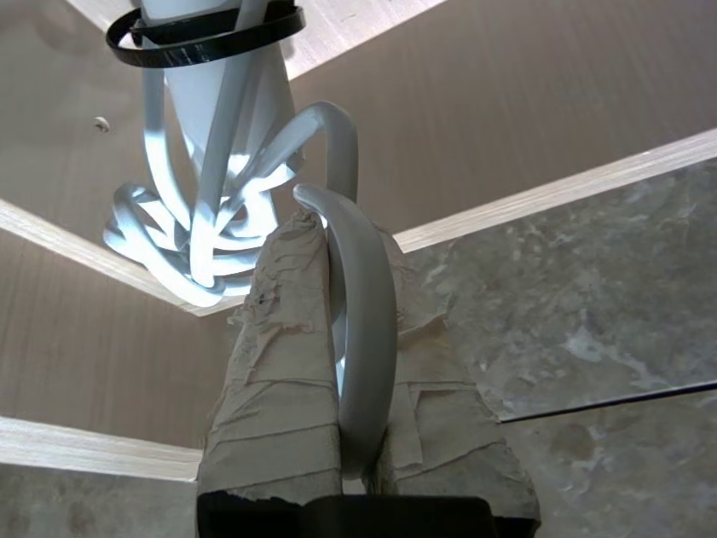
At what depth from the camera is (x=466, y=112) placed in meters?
0.258

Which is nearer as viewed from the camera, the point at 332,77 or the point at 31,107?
the point at 31,107

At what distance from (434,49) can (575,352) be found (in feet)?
0.584

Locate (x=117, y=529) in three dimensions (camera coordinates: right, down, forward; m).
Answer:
(-0.188, 0.204, 0.412)

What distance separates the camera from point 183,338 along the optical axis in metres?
0.295

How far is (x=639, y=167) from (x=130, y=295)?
0.232 metres

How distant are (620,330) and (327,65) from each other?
0.702 ft

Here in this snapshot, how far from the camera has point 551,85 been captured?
0.244 m

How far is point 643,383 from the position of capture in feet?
0.981

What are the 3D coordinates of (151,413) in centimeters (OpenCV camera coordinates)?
(-10.2, 7.1, 26.2)

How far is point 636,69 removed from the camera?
0.230 metres

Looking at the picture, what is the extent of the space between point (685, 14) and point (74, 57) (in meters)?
0.262

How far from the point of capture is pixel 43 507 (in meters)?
0.454

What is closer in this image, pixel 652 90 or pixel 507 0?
pixel 652 90

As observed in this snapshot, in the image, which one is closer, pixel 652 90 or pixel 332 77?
pixel 652 90

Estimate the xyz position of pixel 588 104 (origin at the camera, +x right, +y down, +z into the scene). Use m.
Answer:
(0.091, -0.066, 0.233)

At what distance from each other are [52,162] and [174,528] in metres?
0.289

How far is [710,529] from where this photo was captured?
0.268m

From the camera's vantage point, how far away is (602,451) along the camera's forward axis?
29.6 cm

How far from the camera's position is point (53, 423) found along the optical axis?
8.37 inches

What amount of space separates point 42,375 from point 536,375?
0.253 metres
